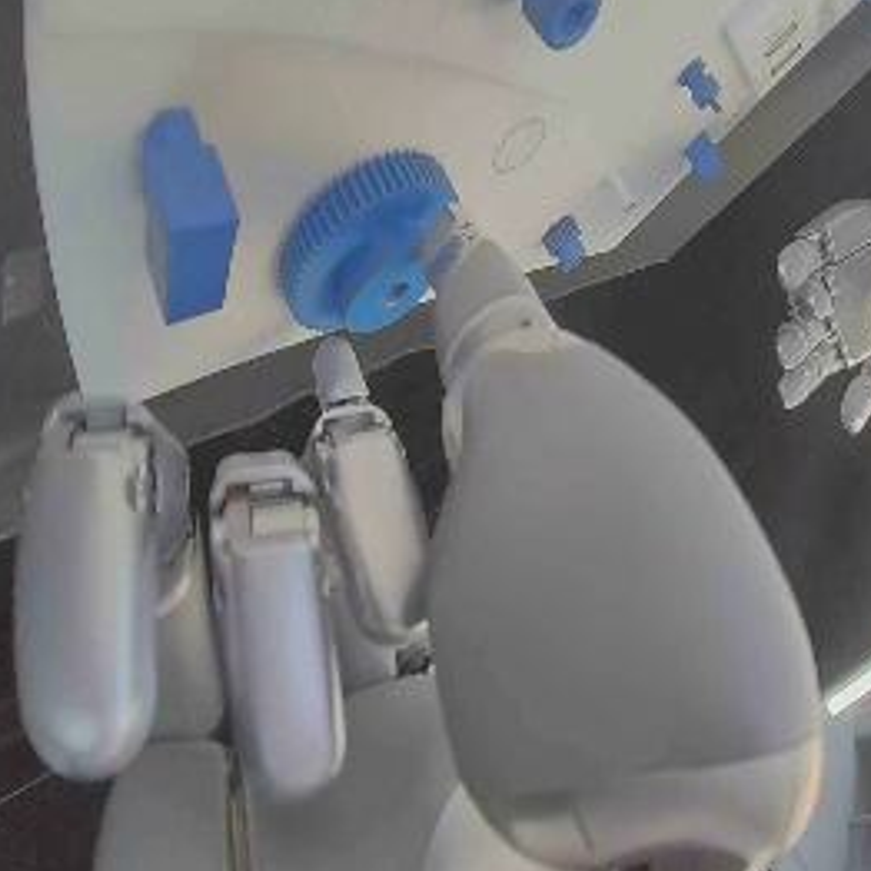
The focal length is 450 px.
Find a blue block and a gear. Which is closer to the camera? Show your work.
Blue block: pixel (184, 214), depth ≈ 6.1 cm
Gear: pixel (370, 237), depth ≈ 12.2 cm
Depths: 6.1 < 12.2
Answer: blue block
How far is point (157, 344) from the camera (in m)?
0.114
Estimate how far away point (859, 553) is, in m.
0.856
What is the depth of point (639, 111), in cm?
18.7
